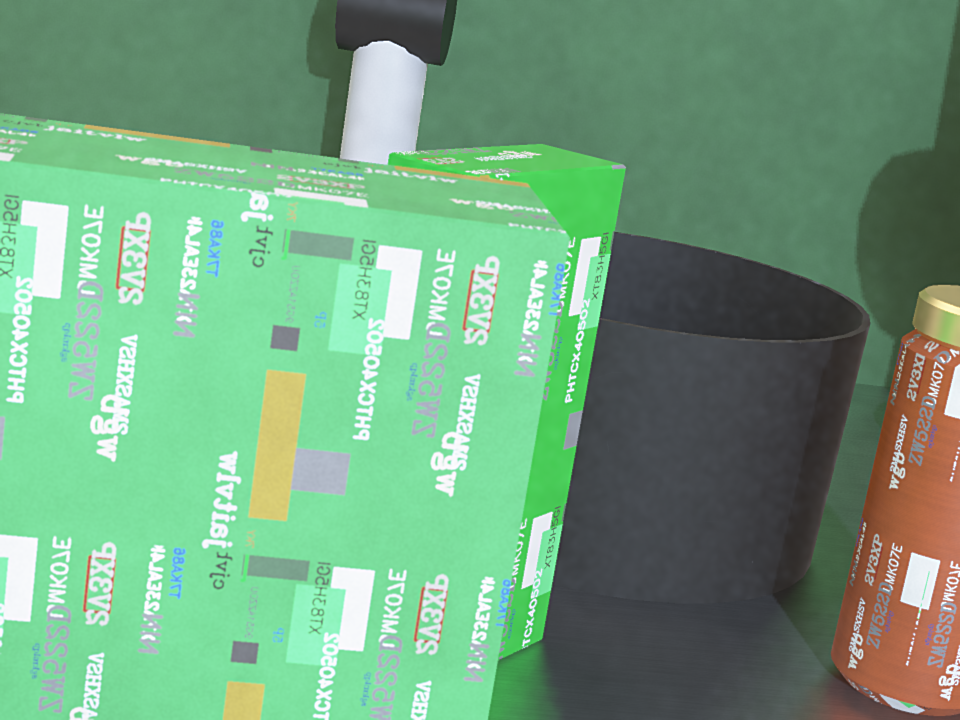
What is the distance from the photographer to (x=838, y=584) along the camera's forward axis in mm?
768

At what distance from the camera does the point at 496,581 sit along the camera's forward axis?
0.40 metres

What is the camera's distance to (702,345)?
684 millimetres

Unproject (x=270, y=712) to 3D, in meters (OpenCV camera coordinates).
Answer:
(-0.049, 0.082, 0.405)

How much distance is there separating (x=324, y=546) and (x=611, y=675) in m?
0.27

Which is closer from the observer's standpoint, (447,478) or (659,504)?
(447,478)

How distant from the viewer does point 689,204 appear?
107.9 cm

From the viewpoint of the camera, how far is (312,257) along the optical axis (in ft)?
1.23

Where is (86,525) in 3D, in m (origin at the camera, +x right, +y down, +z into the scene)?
(-0.088, 0.037, 0.387)

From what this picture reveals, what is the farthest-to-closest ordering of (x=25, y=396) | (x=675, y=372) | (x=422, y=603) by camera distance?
(x=675, y=372) → (x=422, y=603) → (x=25, y=396)

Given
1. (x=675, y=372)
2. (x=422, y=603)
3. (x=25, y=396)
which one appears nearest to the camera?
(x=25, y=396)

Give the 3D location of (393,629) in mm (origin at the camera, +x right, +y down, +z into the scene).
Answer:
(-20, 63, 403)

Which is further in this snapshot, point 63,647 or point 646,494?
point 646,494

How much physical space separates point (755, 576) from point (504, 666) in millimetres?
147

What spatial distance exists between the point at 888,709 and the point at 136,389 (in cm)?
37.5

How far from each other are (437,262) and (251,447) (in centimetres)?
5.9

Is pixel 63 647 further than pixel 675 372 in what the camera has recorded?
No

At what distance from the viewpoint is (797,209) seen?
1088mm

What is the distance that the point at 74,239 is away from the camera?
36.9 cm

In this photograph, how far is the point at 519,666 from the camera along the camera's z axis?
63.7cm

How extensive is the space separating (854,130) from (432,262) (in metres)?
0.75

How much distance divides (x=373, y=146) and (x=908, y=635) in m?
0.44

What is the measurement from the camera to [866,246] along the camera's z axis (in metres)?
1.10
